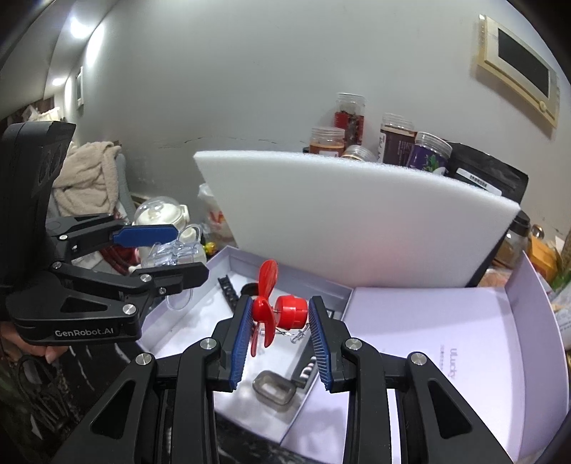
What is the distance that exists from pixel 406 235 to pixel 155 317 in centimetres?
32.0

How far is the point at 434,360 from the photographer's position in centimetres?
14.8

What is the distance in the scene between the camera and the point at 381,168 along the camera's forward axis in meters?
0.155

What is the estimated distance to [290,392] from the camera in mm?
186

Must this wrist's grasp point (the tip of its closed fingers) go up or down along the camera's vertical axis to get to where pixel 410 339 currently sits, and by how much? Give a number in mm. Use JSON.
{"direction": "down", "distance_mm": 61}

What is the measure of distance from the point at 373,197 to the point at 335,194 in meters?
0.035

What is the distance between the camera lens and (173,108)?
23.13 inches

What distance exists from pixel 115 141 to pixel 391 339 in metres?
1.439

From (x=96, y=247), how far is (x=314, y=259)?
248 millimetres

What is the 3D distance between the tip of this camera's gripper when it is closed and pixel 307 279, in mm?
194

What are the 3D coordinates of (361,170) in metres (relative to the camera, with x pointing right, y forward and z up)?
(0.064, 0.161, 0.058)

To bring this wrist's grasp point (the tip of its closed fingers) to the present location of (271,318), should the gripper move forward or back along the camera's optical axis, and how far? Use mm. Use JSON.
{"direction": "back", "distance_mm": 24}

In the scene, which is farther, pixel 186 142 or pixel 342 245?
pixel 186 142

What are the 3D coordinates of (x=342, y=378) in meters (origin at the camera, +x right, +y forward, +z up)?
(0.020, 0.061, -0.045)

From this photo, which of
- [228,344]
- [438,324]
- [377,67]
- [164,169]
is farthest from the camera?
[164,169]

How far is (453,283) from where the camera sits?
21.0 cm

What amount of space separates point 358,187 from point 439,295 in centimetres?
17.3

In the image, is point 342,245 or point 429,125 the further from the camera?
point 429,125

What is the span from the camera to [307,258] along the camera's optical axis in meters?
0.294

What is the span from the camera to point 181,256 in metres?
0.146

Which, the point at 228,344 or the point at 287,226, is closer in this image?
the point at 228,344

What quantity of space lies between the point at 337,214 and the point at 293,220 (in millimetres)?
55

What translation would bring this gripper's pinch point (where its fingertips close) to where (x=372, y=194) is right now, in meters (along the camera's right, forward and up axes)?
(0.077, 0.045, 0.079)

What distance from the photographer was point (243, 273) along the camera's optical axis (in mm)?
385

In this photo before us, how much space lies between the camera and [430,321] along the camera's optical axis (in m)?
0.189

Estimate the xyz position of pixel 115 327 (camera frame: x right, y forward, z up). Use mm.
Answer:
(-78, 76, -39)

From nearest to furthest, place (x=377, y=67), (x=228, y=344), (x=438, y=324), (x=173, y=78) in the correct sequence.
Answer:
(x=228, y=344), (x=438, y=324), (x=377, y=67), (x=173, y=78)
